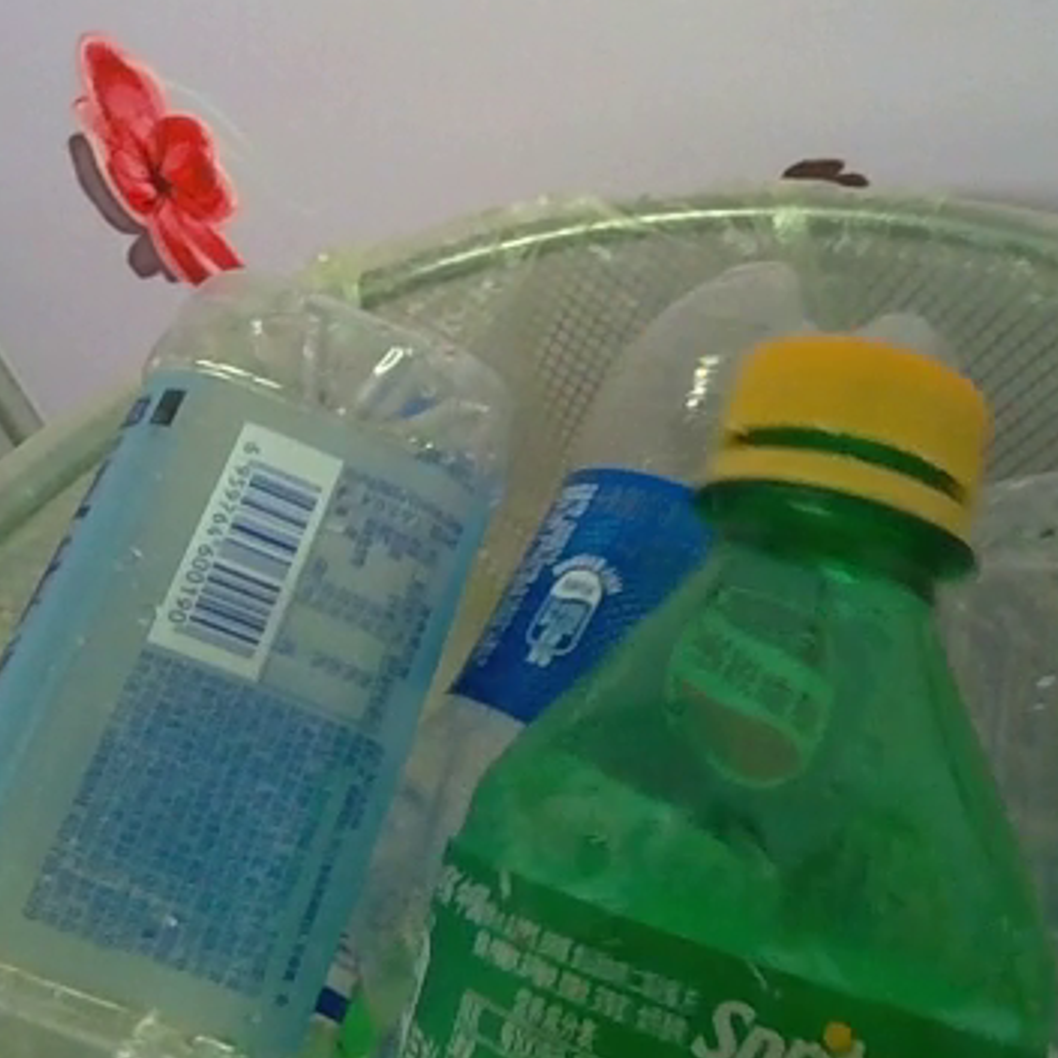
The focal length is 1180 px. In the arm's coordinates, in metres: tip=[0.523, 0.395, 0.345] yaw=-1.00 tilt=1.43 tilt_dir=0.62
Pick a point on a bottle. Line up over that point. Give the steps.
Bottle: at (154, 813)
Spot straight below the gripper: (561, 970)
Error right in the picture ≈ -0.050 m
Error up in the picture ≈ 0.031 m
Picture right, in the arm's axes = (cos(yaw), sin(yaw)) = (cos(-1.00), sin(-1.00)) = (0.540, -0.841)
Picture up, in the arm's axes = (-sin(yaw), cos(yaw)) = (0.841, 0.540)
Move = error right × picture right + error up × picture up = -0.050 × (0.540, -0.841) + 0.031 × (0.841, 0.540) = (-0.001, 0.059) m
New position = tip + move = (0.523, 0.395) + (-0.001, 0.059) = (0.522, 0.454) m
Distance to move = √((-0.001)² + 0.059²) = 0.059 m
Lined up to begin with (within 0.02 m)? 0.059 ≥ 0.02, so no
